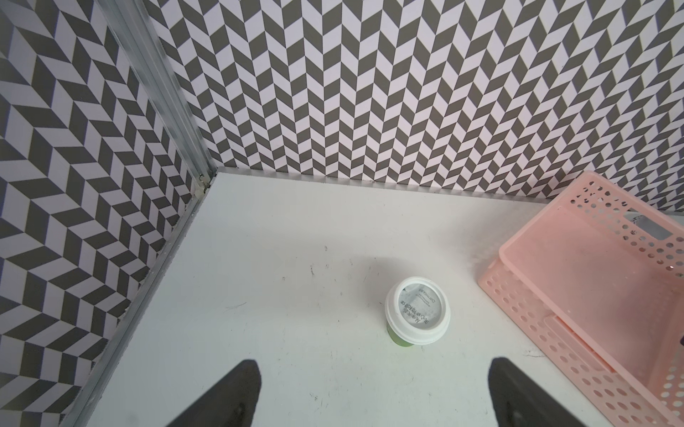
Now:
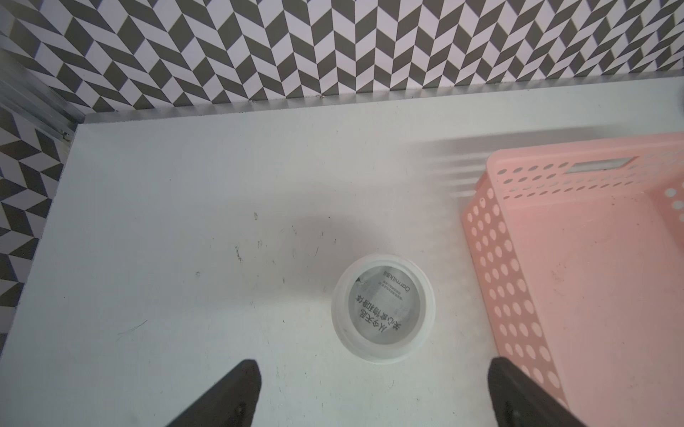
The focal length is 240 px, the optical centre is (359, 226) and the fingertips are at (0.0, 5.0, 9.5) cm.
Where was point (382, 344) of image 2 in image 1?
[417, 328]
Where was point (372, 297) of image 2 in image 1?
[411, 302]
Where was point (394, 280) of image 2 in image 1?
[425, 295]
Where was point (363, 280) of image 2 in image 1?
[406, 291]
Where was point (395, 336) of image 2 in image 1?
[425, 326]
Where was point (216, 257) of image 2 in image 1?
[296, 270]
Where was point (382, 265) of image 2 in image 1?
[419, 283]
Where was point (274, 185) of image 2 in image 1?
[338, 231]
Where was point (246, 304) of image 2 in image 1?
[314, 304]
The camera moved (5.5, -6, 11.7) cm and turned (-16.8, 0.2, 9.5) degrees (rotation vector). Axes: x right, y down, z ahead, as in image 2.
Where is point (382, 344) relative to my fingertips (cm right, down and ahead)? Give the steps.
Match in image 1: (417, 328)
Lens distortion: small
Corrected for the turn = (417, 328) rotated by (16.8, -0.2, -9.5) degrees = (421, 243)
Parallax in y = 243 - 344 = -101 px
Pixels from centre = 243 - 226 = 17 px
Depth = (focal length × move down - pixels from centre × move ahead) / parallax = (240 × (-6) - 17 × 11.7) / (-101) = (-1440 - 198.9) / (-101) = -1638.9 / (-101) = 16.2 cm
Right of the camera ≈ 1.5 cm
Down from the camera ≈ 7.4 cm
Offset = (right, down, depth) - fingertips = (1.5, 7.4, 16.2) - (0.0, 5.0, 9.5) = (1.5, 2.4, 6.7) cm
If I closed now, would that point be between the fingertips? no
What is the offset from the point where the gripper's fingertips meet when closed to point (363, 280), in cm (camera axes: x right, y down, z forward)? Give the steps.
Match in image 1: (406, 291)
Lens distortion: small
Corrected for the turn = (406, 291) rotated by (16.8, -0.2, -9.5) degrees = (408, 211)
Parallax in y = 211 - 280 = -69 px
Pixels from centre = 211 - 226 = -15 px
Depth = (focal length × move down - pixels from centre × move ahead) / parallax = (240 × (-6) - (-15) × 11.7) / (-69) = (-1440 - (-175.5)) / (-69) = -1264.5 / (-69) = 18.3 cm
Right of the camera ≈ 0.3 cm
Down from the camera ≈ 3.9 cm
Offset = (right, down, depth) - fingertips = (0.3, 3.9, 18.3) - (0.0, 5.0, 9.5) = (0.3, -1.1, 8.8) cm
If I closed now, would that point be between the fingertips? no
